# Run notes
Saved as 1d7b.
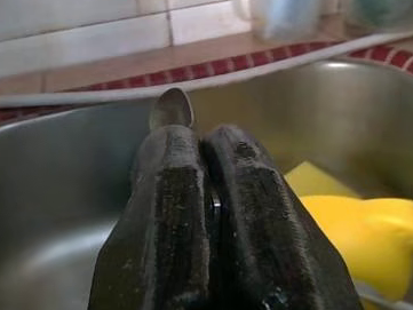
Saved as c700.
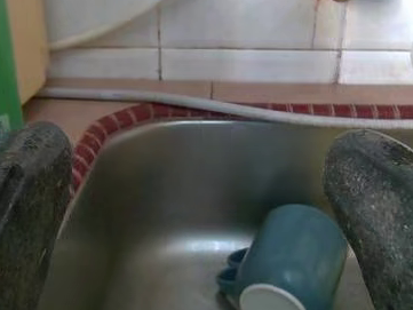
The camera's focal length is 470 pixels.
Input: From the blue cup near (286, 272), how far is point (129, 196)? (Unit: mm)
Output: Taking depth into account, the blue cup near (286, 272) and point (129, 196) are 144 millimetres apart.
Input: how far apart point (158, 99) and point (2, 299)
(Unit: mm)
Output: In the real scene, point (158, 99) and point (2, 299) are separated by 370 millimetres, point to point.
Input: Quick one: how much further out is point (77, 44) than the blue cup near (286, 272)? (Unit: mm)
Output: Measured from the camera, point (77, 44) sits behind the blue cup near (286, 272) by 99 millimetres.
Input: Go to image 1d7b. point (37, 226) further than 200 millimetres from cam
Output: yes
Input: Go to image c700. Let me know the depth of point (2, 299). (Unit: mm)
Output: From where the picture was taken, point (2, 299) is about 66 millimetres away.
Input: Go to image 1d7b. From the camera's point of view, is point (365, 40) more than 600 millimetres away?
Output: no
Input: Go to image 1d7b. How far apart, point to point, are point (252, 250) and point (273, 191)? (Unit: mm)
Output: The estimated distance from point (273, 191) to point (252, 250) is 11 millimetres.
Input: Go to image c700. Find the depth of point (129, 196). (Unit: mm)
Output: The photo places point (129, 196) at a depth of 408 millimetres.
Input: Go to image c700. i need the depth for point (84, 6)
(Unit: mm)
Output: Along the camera's viewing axis, point (84, 6) is 458 millimetres out.
